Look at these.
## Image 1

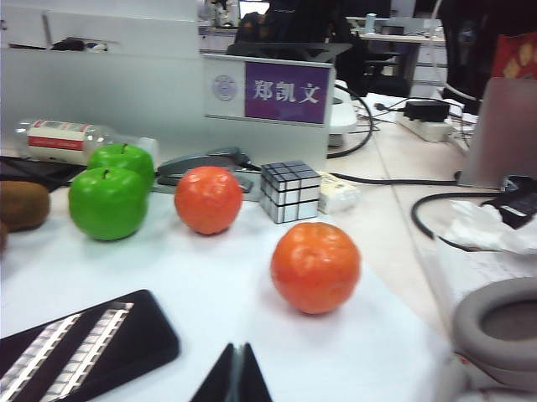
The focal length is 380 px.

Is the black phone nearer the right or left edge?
left
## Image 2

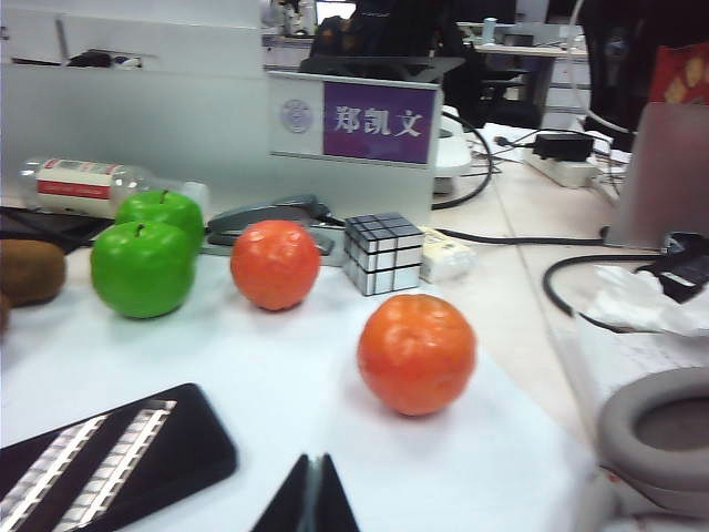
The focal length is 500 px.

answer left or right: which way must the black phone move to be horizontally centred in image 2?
right
